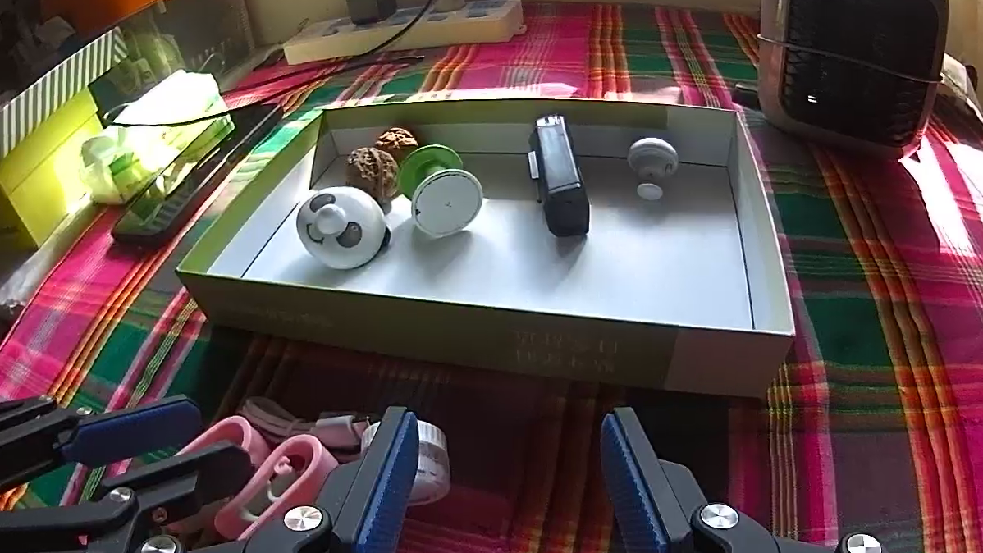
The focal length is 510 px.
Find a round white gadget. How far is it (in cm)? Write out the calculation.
Location: (447, 200)
Edge pixels: (412, 219), (480, 185)
Span in the image = √((480 − 412)² + (219 − 185)²) = 76 px
True span ≈ 3.4 cm
Depth = focal length × true span ÷ span in the image = 510 × 3.4 ÷ 76 = 22.8 cm
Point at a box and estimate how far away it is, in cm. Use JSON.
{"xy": [674, 289], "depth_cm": 19.8}
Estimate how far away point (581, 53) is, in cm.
38.9
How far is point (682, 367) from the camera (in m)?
0.155
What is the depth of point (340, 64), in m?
0.454
